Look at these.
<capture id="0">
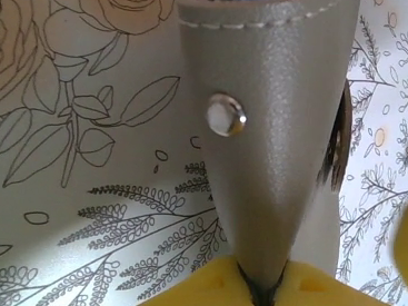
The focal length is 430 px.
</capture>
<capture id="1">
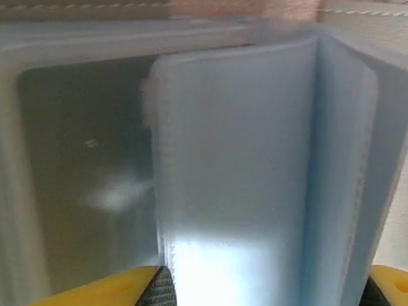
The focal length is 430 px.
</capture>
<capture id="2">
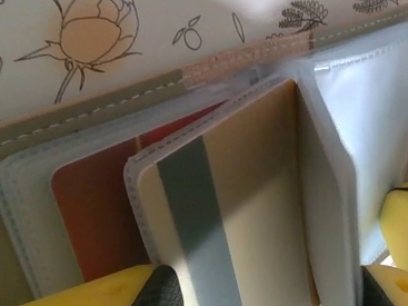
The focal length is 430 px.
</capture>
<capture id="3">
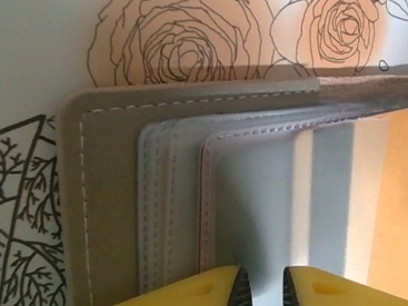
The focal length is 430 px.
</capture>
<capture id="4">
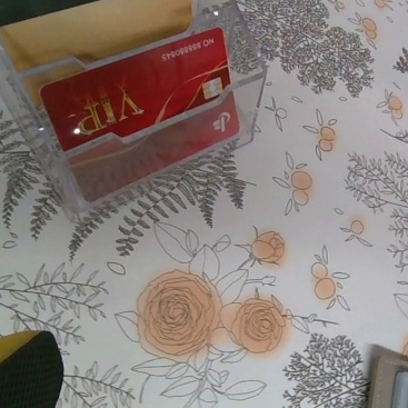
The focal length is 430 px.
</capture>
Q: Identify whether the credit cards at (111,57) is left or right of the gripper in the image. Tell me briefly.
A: Going by the photo, left.
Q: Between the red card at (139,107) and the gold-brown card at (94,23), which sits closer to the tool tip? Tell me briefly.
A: It's the red card.
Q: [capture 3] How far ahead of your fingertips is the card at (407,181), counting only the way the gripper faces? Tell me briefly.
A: That'd be 3.2 centimetres.
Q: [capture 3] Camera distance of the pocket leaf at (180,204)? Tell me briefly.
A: 8.4 centimetres or so.
